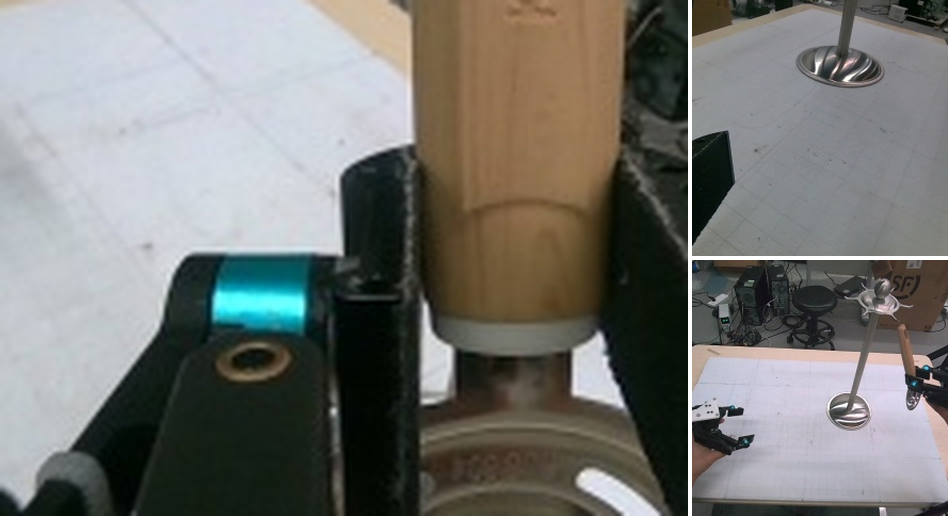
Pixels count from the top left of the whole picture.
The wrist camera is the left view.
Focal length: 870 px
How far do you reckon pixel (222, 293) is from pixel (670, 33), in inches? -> 72.2 in
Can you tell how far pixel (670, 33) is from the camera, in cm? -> 171.8 cm
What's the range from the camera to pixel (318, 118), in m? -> 0.614 m
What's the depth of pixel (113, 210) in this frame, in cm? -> 53.2 cm
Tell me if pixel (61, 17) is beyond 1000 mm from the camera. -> no
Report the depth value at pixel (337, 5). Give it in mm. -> 761 mm
